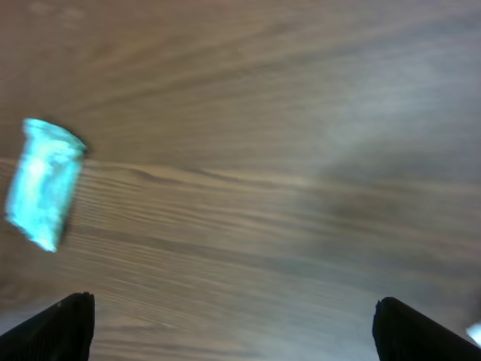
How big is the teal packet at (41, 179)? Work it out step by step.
Real span ≈ 12.6 cm
Edge pixels: (26, 235), (57, 125)
Span in pixels = sqrt((57 - 26)^2 + (235 - 125)^2) = 114 px
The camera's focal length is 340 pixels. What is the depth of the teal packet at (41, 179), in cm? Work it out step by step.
Distance from the camera = focal length * real span / span in pixels = 340 * 12.6 / 114 = 37.6 cm
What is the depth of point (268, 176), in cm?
28.9
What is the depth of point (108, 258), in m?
0.368
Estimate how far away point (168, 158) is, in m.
0.325
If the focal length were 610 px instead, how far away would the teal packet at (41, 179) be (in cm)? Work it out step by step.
Distance from the camera = focal length * real span / span in pixels = 610 * 12.6 / 114 = 67.4 cm
